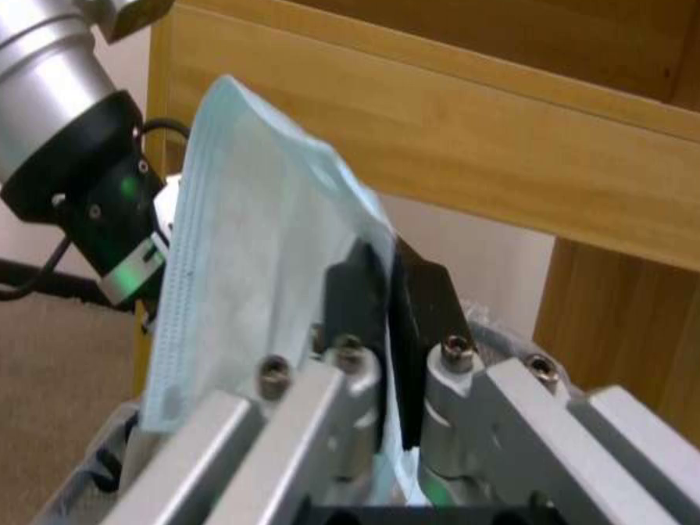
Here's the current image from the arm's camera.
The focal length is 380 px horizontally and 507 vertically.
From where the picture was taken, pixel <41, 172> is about 0.160 meters away.
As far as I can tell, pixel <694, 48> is 0.567 meters from the camera.
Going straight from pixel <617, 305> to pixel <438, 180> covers 0.397 meters.
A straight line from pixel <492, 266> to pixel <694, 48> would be 0.459 meters long.
